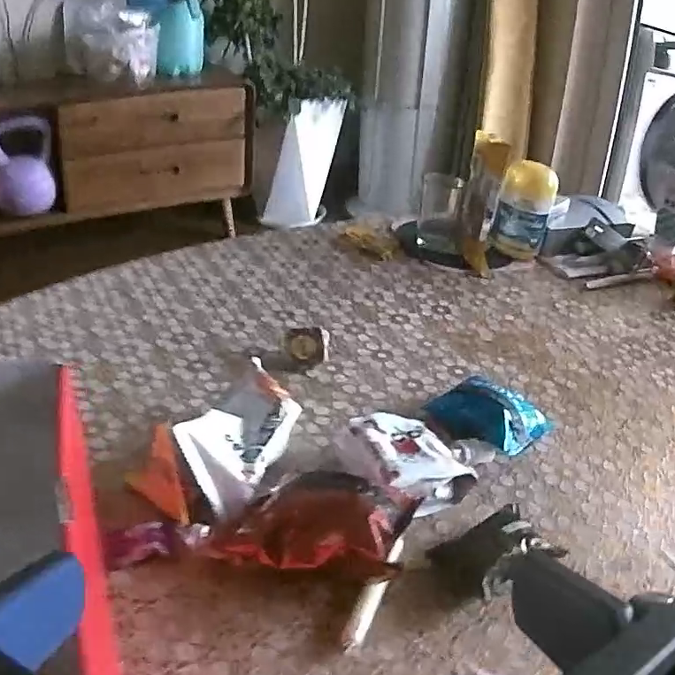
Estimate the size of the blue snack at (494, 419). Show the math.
Real size ≈ 7.4 cm
Edges: (442, 394), (535, 440)
Size in pixels = √((535 − 442)² + (440 − 394)²) = 104 px
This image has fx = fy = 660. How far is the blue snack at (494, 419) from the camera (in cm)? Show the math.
Depth = focal length × real size ÷ size in pixels = 660 × 7.4 ÷ 104 = 47.0 cm
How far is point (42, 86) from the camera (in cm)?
155.3
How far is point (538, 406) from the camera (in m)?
0.51
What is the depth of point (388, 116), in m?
1.78
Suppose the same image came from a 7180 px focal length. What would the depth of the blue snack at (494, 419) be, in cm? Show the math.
Depth = focal length × real size ÷ size in pixels = 7180 × 7.4 ÷ 104 = 510.9 cm
